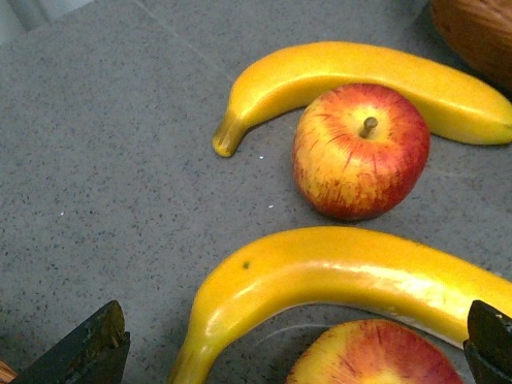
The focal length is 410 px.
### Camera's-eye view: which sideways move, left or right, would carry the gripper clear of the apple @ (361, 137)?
left

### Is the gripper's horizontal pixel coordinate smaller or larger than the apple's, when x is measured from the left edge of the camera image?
smaller

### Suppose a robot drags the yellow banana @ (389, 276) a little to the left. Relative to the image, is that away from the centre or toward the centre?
toward the centre

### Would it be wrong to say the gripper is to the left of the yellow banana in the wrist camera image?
no

